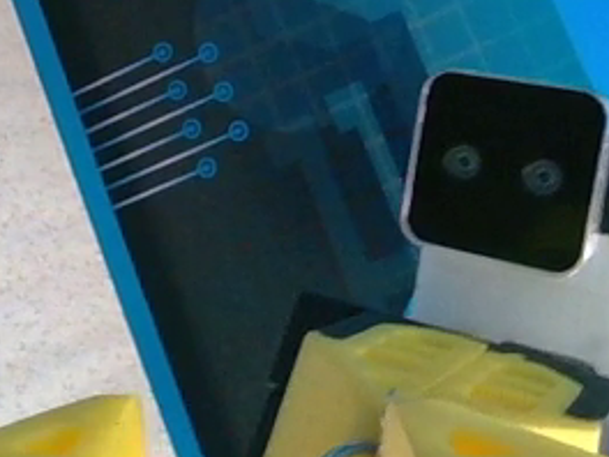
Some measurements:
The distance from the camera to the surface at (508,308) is 8.4 inches.
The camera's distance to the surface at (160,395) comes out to 30.7 inches.
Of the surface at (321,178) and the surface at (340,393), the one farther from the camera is the surface at (321,178).
